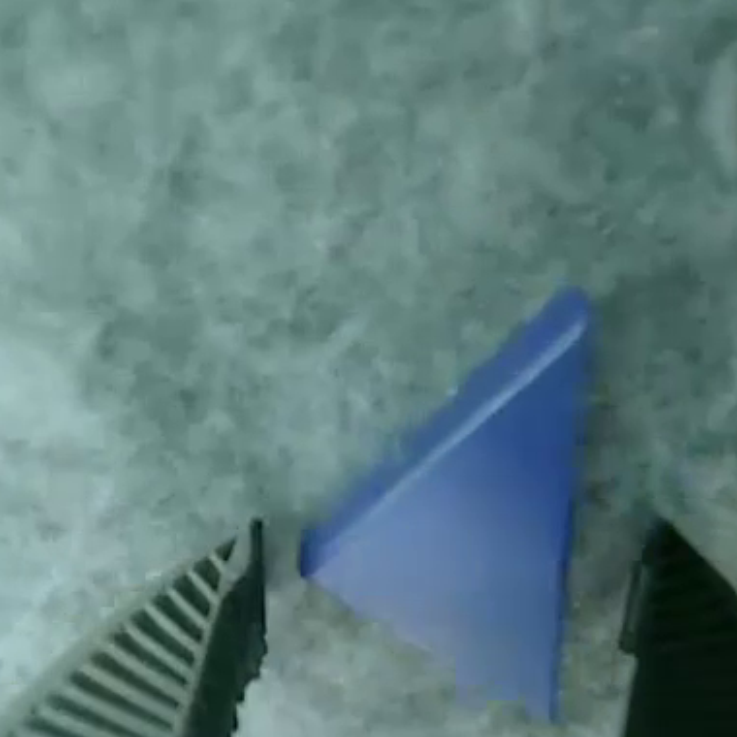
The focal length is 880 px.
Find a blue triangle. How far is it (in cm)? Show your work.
Location: (470, 514)
Edges: (353, 483), (573, 506)
Size in pixels = √((573 − 353)² + (506 − 483)²) = 221 px
Actual size ≈ 3.2 cm
Distance from the camera = focal length × actual size ÷ size in pixels = 880 × 3.2 ÷ 221 = 12.7 cm
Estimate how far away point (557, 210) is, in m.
0.111
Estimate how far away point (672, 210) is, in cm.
11.1
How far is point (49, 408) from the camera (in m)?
0.128
